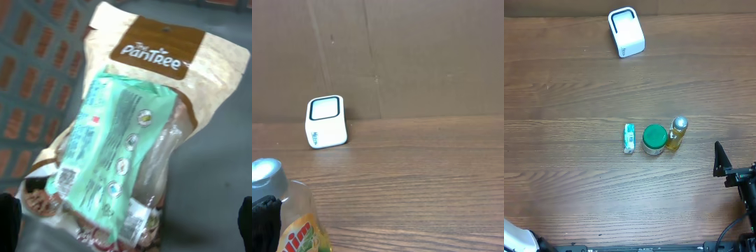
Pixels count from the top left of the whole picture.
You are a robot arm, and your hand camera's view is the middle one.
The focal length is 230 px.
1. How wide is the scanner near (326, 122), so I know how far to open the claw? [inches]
Approximately 3.5 in.
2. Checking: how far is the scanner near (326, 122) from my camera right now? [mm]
Approximately 519 mm.
